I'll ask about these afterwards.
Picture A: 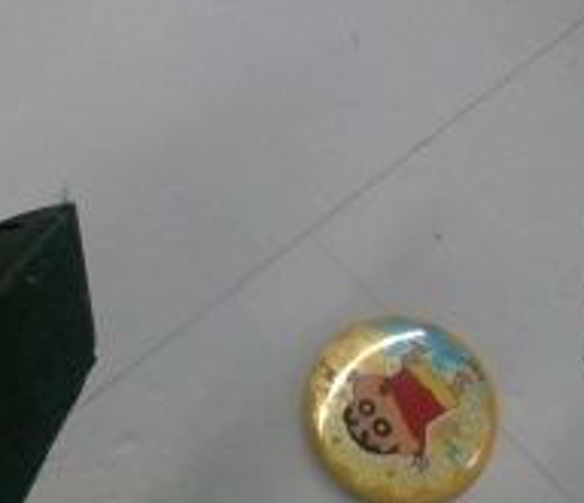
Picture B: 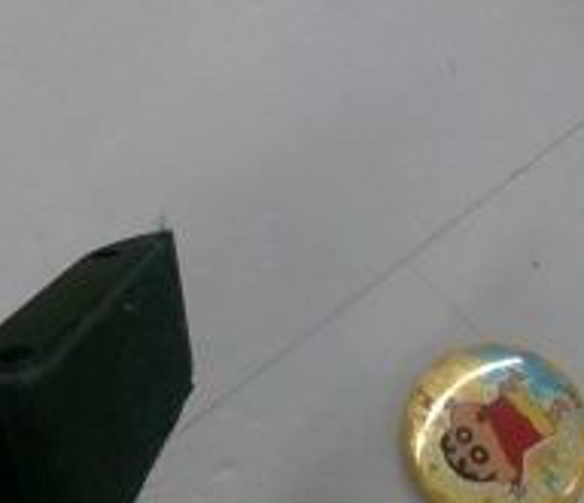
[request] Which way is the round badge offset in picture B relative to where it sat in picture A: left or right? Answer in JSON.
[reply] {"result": "right"}
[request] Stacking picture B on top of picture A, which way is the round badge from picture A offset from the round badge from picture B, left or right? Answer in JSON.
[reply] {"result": "left"}
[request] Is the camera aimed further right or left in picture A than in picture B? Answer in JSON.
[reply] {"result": "right"}
